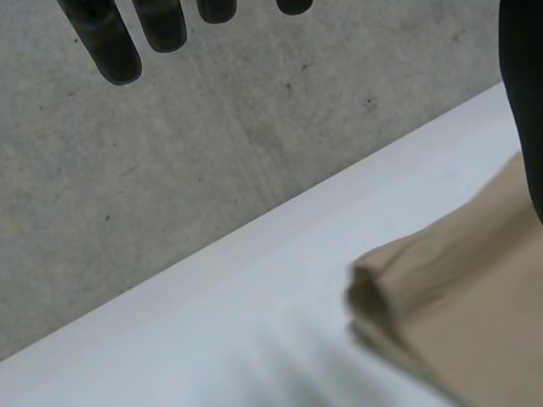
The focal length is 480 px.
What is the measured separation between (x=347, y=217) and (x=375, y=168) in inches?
6.26

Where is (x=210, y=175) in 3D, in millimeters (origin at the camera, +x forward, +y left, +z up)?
(680, 85, 41)

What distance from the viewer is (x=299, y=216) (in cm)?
60.7

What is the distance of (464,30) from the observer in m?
0.777

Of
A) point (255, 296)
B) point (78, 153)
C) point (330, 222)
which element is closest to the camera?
point (255, 296)

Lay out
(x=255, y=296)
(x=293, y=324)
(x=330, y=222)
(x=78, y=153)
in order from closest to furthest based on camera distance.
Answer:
(x=293, y=324) < (x=255, y=296) < (x=330, y=222) < (x=78, y=153)

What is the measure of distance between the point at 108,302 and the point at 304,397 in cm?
44.9

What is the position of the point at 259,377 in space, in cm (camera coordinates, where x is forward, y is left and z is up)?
(31.5, 0.7, -11.3)

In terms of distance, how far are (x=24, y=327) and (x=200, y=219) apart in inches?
10.18

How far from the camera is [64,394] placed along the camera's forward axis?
0.432m

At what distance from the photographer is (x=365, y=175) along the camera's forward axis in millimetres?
647

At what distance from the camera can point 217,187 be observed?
686mm

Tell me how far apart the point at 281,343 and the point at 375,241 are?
13.3 cm

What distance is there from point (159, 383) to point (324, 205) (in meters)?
0.306

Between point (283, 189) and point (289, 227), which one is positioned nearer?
point (289, 227)

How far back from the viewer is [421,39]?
75.4 cm

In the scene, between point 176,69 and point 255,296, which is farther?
point 176,69

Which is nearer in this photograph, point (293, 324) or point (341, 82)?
point (293, 324)

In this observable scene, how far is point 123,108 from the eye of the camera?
0.635m

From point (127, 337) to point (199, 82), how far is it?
0.349 m

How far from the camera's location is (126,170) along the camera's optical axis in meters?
0.646

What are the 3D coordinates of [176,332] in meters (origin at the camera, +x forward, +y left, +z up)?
(0.440, 0.085, -0.116)

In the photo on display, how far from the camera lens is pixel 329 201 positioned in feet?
1.992
